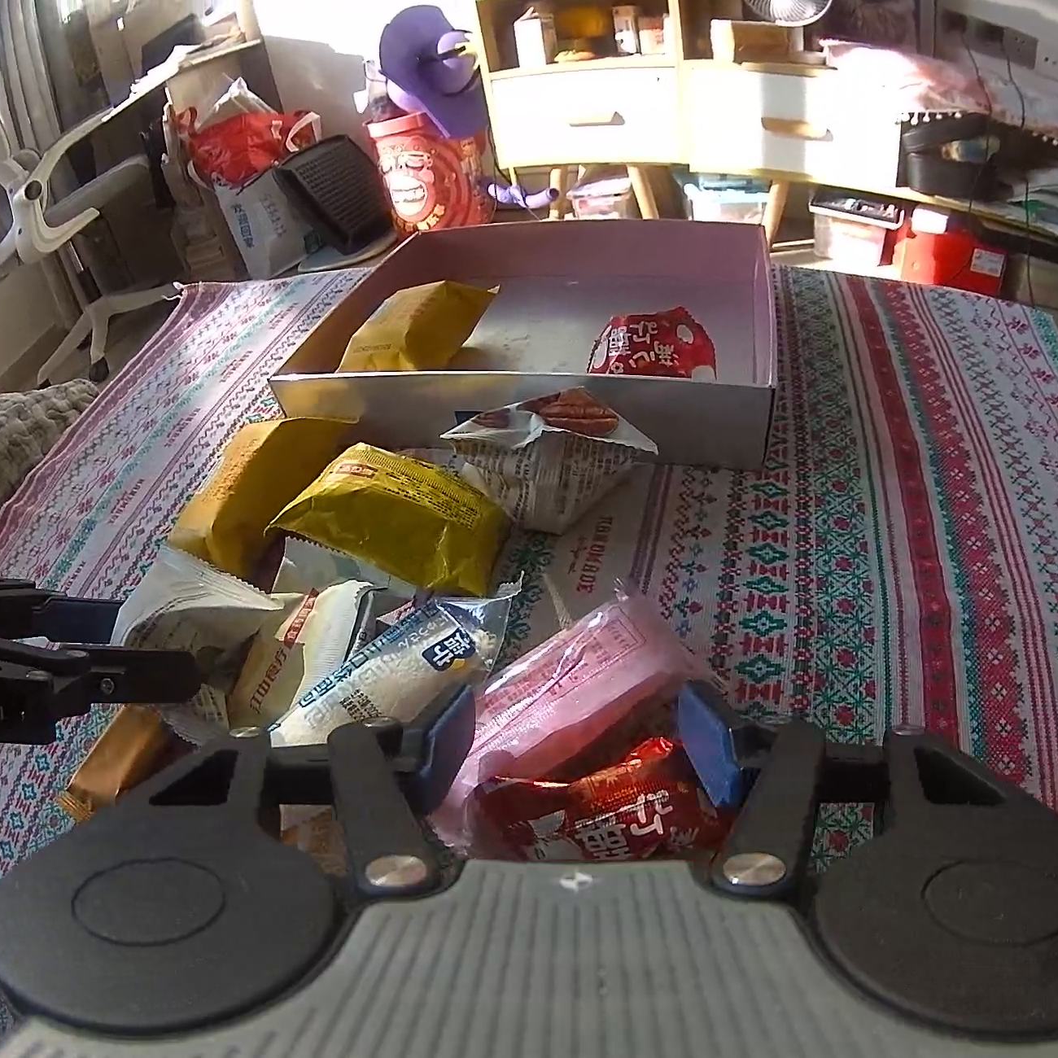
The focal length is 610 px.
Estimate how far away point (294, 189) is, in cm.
116.6
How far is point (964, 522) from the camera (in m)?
0.229
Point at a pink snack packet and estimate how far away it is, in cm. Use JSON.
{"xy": [617, 659], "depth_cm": 17.7}
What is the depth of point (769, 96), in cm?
80.4
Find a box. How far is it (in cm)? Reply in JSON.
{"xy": [567, 277], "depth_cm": 40.0}
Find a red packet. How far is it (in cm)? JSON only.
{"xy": [662, 343], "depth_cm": 27.7}
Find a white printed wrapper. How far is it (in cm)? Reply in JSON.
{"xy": [544, 456], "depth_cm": 21.3}
